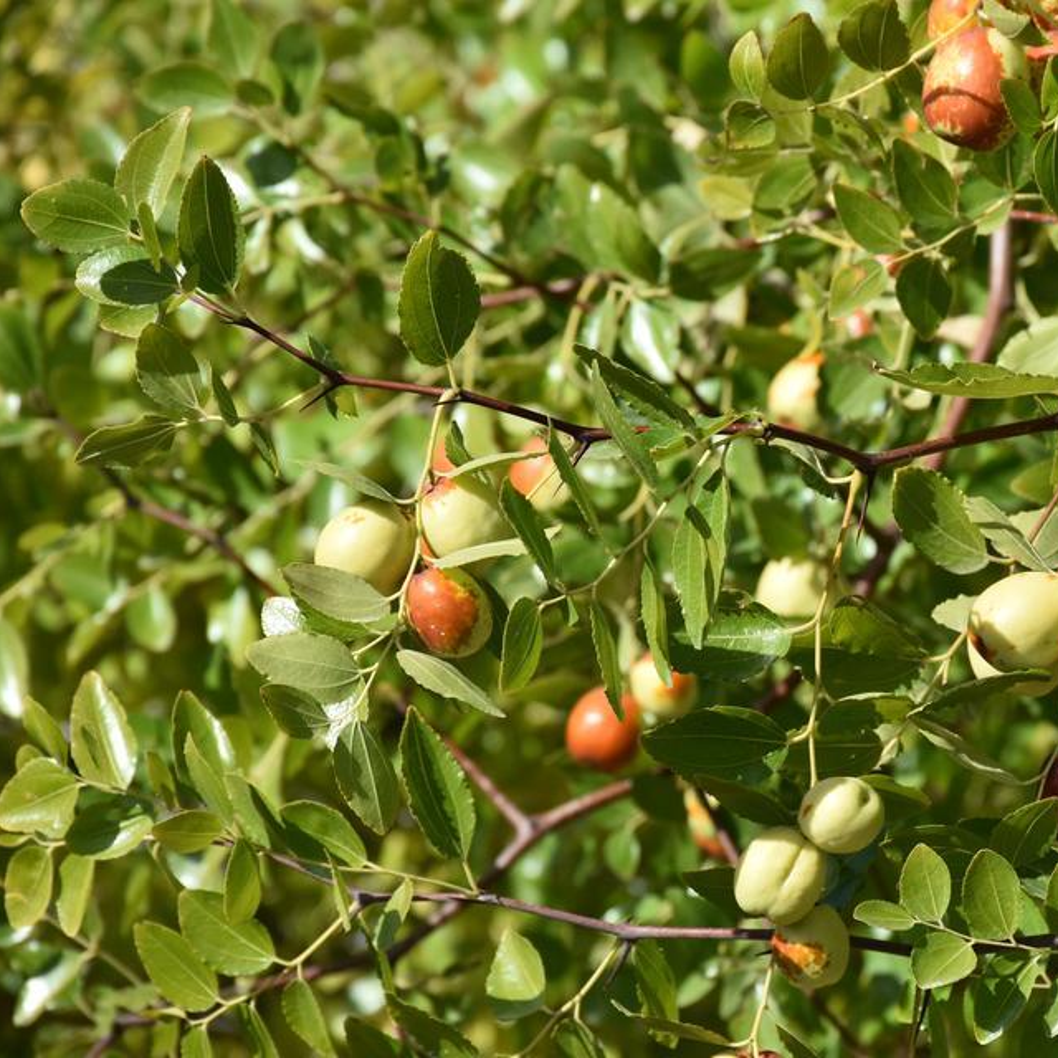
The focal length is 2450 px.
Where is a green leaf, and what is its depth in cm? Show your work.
Pixel: (435, 789)
Opposite edges: (409, 710), (460, 857)
Apparent span = sqrt((460 - 409)^2 + (857 - 710)^2) = 156 px
True span ≈ 5.0 cm
Depth = focal length * true span / apparent span = 2450 * 5.0 / 156 = 78.5 cm
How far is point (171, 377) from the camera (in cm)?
73.3
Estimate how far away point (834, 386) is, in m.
0.958
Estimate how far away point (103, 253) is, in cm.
74.4
